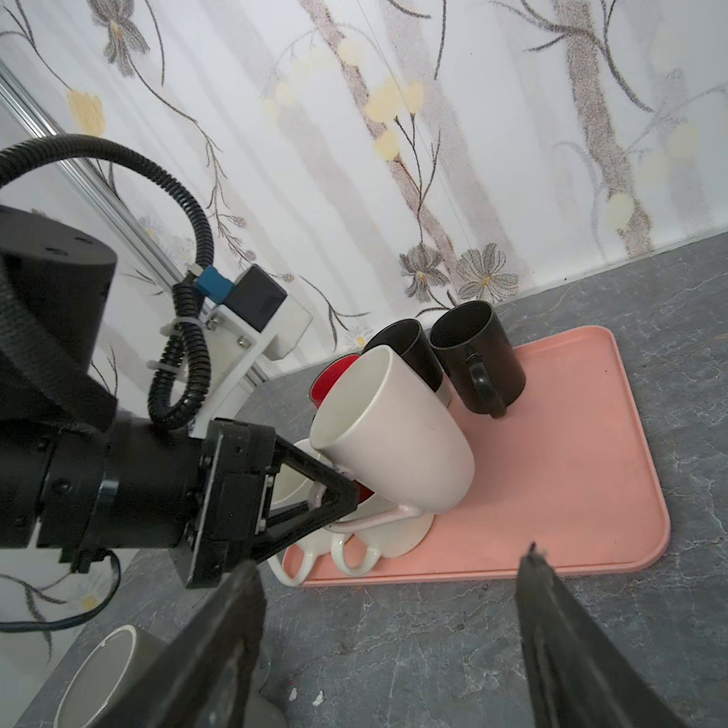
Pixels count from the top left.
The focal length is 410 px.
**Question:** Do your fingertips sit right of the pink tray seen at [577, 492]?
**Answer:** No

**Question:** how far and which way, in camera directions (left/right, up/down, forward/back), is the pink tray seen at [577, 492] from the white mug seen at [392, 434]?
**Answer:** 156 millimeters to the right, 65 millimeters down and 97 millimeters forward

